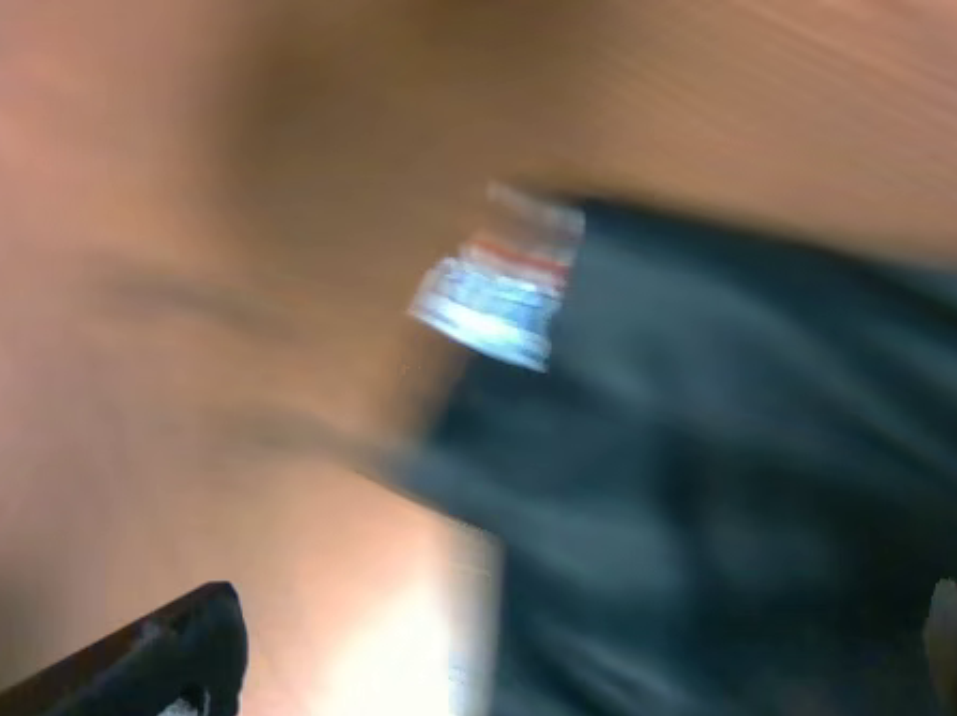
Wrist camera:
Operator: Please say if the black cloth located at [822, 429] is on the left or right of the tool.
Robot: right
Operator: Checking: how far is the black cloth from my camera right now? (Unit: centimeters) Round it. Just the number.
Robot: 17
